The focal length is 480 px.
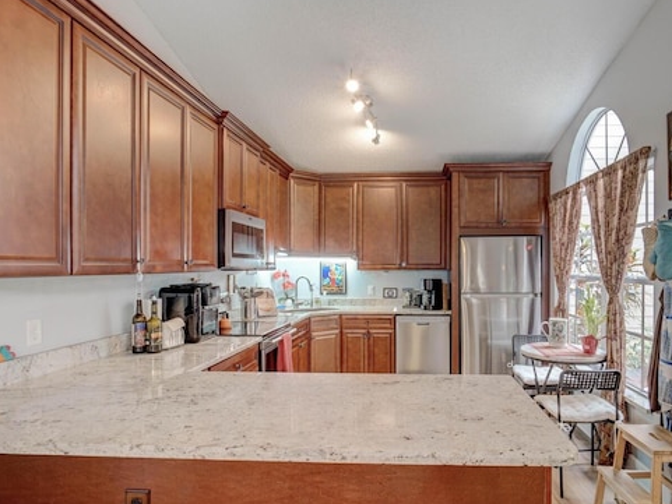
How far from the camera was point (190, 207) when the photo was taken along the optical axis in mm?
2839

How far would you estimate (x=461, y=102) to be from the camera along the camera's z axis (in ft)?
13.2

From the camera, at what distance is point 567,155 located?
4.31 meters

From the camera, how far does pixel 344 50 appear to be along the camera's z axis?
3.37 m

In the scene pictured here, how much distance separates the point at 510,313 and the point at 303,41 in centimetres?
316

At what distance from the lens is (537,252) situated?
482 centimetres

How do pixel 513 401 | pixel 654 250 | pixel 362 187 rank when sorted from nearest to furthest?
pixel 513 401 < pixel 654 250 < pixel 362 187

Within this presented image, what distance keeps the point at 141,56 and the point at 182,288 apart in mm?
1322

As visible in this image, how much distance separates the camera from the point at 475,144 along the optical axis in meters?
4.73

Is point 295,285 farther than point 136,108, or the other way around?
point 295,285

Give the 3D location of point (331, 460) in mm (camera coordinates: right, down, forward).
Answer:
(-10, 501, 1151)

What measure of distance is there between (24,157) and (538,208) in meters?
4.50

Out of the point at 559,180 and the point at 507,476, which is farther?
the point at 559,180

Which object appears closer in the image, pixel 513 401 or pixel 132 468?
pixel 132 468

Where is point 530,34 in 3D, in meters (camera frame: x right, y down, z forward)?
(1.26, -1.42, 3.19)

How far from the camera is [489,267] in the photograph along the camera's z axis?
4.83 meters

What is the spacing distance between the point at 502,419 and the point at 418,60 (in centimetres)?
279

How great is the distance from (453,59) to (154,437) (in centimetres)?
317

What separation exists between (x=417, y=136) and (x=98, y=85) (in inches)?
125

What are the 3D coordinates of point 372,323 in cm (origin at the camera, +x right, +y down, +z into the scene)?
(38, 75, 505)

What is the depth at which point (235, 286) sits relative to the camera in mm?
4385

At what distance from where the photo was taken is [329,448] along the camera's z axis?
45.9 inches

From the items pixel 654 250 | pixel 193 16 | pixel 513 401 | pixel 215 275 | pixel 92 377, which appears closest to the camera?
pixel 513 401
